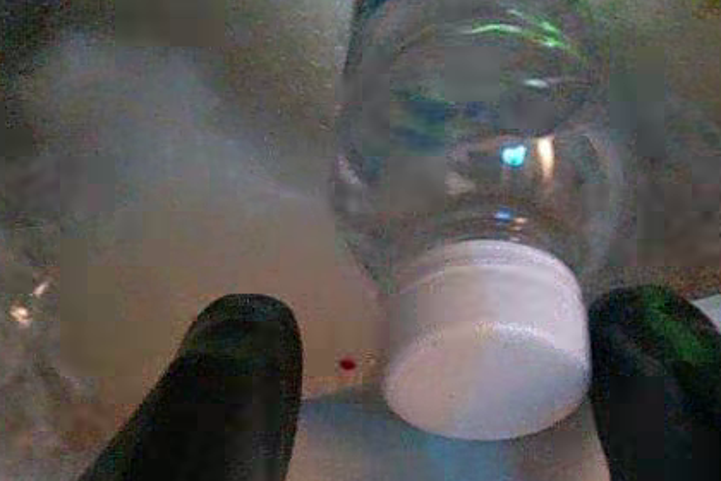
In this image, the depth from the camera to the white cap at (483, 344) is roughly 3 in.
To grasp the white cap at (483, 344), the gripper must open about 1 in.
